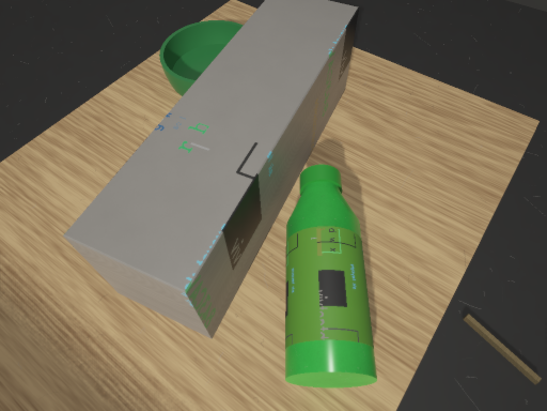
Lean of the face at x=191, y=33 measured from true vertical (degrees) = 5
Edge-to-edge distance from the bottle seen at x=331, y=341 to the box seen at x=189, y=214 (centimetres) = 0.7
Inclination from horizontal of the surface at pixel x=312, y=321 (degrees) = 25
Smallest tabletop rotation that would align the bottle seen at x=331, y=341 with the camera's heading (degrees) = 3
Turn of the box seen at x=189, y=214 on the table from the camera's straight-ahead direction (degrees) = 26
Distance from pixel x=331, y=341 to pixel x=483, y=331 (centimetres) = 11.1
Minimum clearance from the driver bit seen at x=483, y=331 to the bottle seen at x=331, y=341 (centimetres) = 6.7
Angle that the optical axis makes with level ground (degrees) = 57
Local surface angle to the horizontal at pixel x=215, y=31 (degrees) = 85
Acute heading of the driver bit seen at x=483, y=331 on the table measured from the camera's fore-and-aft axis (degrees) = 38
